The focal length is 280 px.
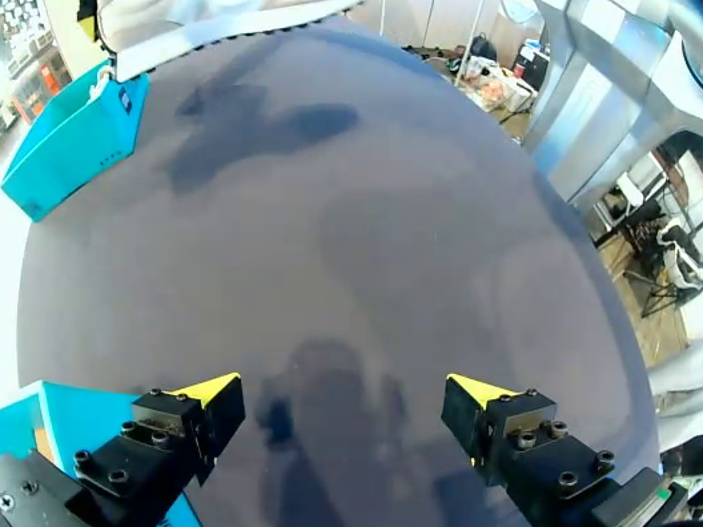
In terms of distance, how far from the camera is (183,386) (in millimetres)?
223

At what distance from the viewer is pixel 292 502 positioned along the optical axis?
0.606ft

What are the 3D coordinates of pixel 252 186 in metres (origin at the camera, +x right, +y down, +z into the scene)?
(-0.124, -0.097, 0.330)

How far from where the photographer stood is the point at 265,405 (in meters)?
0.226

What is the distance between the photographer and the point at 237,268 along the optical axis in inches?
11.09

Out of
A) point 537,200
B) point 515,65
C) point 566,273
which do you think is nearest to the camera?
point 566,273

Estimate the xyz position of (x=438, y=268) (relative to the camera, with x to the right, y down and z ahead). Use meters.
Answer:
(0.095, 0.005, 0.296)

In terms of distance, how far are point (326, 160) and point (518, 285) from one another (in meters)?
0.289

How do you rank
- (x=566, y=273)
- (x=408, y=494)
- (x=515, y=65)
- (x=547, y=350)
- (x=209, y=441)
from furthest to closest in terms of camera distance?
(x=515, y=65), (x=566, y=273), (x=547, y=350), (x=408, y=494), (x=209, y=441)

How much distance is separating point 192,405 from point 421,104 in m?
0.521

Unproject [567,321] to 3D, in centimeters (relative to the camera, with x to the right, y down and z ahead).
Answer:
(27.8, 7.1, 27.7)

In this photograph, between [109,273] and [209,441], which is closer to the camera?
[209,441]

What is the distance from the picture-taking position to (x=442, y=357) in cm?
25.5

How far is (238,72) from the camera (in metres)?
0.476

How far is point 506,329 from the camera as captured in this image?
270 millimetres

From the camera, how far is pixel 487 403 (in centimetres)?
7.8

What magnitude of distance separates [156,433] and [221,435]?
1.26 inches

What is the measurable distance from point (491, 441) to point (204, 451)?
91 mm

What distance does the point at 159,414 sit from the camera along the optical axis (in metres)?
0.058

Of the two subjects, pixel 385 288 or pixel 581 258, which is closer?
pixel 385 288

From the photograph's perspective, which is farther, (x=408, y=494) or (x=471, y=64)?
(x=471, y=64)

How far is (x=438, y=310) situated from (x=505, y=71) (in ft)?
8.427

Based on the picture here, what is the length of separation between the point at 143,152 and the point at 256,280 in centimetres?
34.8
